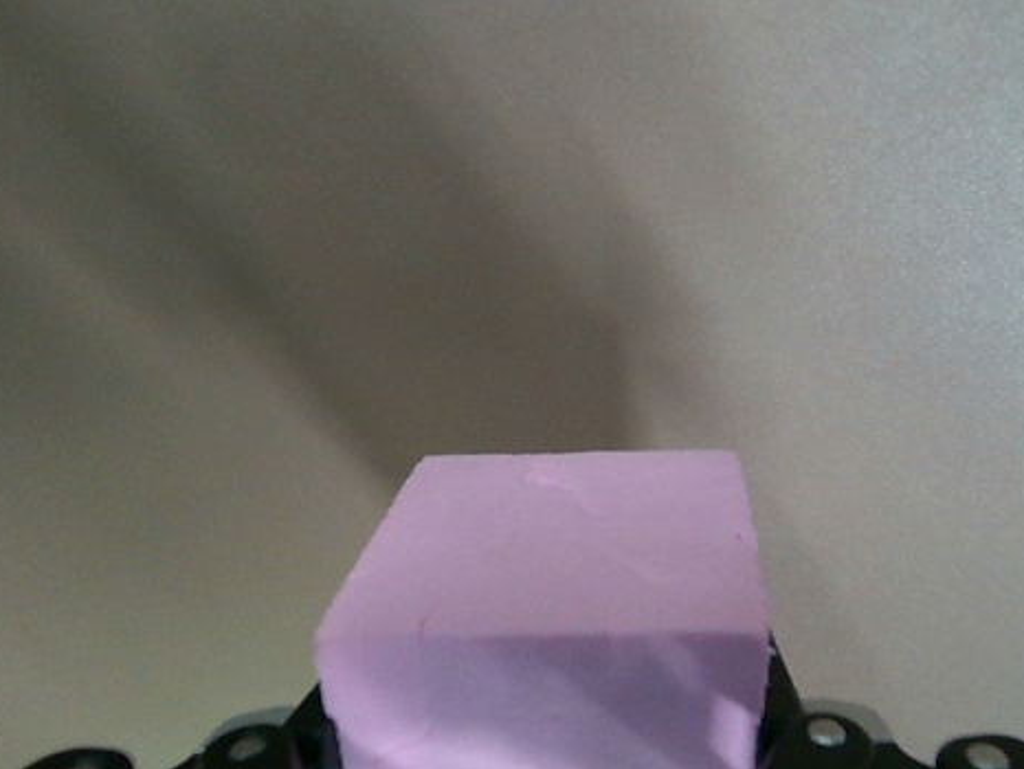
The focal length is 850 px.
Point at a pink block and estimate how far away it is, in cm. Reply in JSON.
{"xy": [541, 644], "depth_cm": 10.7}
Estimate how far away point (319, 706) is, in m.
0.123
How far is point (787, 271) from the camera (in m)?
0.208
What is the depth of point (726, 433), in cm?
22.3
